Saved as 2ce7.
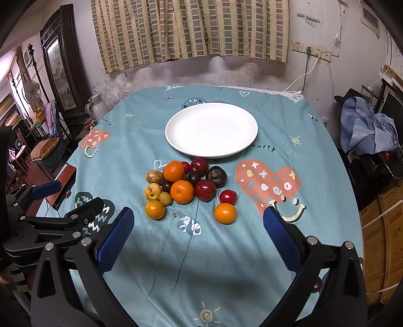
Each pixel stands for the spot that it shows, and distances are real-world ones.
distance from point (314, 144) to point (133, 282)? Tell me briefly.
Around 54.0 cm, point to point.
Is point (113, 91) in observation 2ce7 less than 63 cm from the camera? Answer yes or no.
No
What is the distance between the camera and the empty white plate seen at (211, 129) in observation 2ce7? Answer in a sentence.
I'd say 44.0 cm.
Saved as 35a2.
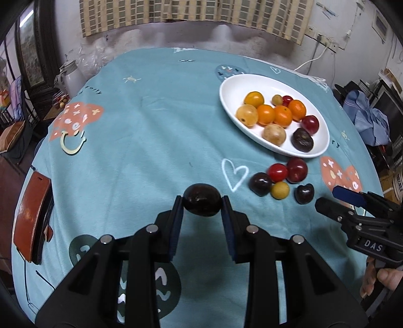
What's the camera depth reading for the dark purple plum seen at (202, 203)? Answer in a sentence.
The dark purple plum seen at (202, 203) sits about 10.9 cm away.
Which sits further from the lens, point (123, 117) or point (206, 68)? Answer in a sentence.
Point (206, 68) is the more distant one.
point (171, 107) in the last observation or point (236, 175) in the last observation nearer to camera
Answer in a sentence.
Point (236, 175) in the last observation is closer to the camera.
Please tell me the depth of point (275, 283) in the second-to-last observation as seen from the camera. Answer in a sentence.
It's 17.3 cm away.
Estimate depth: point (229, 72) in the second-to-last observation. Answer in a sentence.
The depth is 98.5 cm.
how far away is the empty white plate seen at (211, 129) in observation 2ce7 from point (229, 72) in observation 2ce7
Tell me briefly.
~81.6 cm
